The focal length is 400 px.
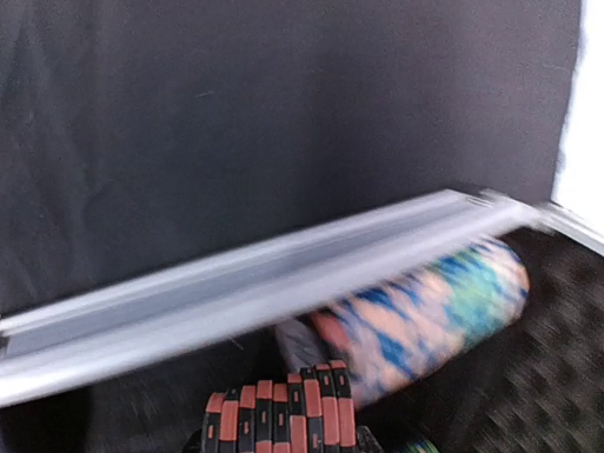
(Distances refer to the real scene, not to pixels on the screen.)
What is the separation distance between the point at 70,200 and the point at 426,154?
0.12 m

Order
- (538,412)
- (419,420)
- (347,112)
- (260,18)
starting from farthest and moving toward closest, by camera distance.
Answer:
(419,420) > (538,412) > (347,112) > (260,18)

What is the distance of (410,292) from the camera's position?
4.79 inches

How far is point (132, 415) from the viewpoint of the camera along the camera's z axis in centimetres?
11.4

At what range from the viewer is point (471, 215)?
0.457 ft

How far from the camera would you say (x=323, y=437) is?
0.07 m

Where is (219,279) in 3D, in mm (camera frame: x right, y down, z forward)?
(-23, 15, 108)

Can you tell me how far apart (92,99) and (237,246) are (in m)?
0.06

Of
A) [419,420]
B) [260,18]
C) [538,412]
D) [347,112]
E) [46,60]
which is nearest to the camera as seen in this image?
[46,60]

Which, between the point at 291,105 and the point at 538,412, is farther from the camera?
the point at 538,412

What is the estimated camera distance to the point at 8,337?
3.25 inches

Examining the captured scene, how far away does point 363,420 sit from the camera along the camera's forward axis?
19.7cm

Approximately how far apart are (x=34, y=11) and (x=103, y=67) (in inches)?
0.91

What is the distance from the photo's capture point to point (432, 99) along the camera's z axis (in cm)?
14.2

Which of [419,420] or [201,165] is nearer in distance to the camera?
[201,165]

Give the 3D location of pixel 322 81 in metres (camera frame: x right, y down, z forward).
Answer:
(0.006, -0.044, 0.116)

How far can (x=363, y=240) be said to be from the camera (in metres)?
0.13

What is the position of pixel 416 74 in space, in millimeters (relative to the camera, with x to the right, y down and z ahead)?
(41, -54, 133)

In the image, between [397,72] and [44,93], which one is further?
[397,72]

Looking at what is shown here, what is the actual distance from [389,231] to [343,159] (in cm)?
2.8

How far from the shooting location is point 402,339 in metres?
0.12

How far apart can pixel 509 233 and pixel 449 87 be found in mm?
63

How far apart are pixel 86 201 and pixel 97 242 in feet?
0.04
